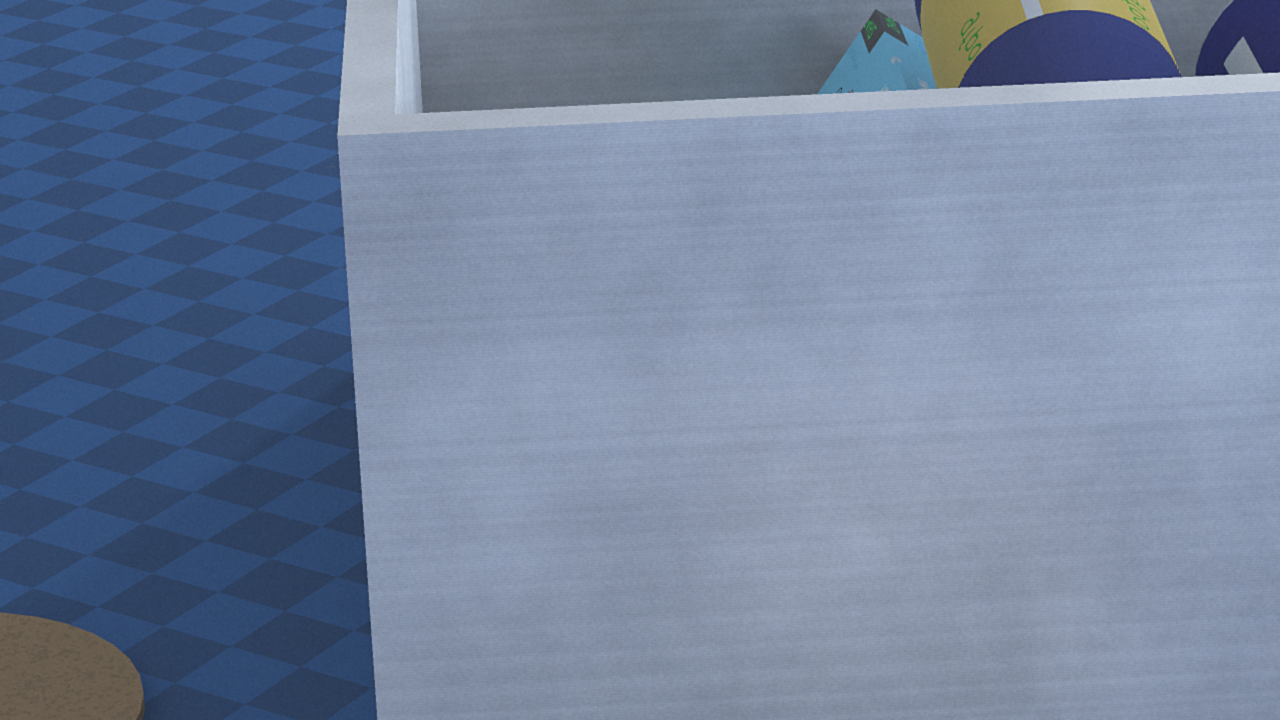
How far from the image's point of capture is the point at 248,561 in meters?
0.90

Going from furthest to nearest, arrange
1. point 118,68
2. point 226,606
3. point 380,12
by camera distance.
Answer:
1. point 118,68
2. point 226,606
3. point 380,12

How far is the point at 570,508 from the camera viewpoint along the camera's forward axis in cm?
72.7

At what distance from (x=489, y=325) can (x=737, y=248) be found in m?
0.05

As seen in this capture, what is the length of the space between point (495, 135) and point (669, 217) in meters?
0.04

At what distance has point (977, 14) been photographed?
33.09 inches

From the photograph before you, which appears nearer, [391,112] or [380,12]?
[391,112]

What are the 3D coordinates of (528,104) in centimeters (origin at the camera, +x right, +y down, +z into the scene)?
(-3.2, -7.3, 99.6)

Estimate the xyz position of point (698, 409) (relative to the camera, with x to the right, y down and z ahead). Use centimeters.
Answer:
(1.2, 1.0, 72.0)

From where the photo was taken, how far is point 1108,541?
737 mm

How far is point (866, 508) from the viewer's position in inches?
28.79

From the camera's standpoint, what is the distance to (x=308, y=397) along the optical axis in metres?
1.00

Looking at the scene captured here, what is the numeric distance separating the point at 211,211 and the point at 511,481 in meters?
0.44

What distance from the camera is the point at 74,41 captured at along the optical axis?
131.0cm

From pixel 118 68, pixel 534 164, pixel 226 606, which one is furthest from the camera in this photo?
pixel 118 68

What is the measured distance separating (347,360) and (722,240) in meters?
0.33

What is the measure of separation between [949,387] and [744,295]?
1.89 inches

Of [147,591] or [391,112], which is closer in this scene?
[391,112]

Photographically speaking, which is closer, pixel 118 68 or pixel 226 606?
pixel 226 606

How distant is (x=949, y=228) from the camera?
27.85 inches

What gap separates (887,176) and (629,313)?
0.06 m

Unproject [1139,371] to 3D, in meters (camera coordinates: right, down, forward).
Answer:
(0.104, 0.002, 0.722)

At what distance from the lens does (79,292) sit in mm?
1077
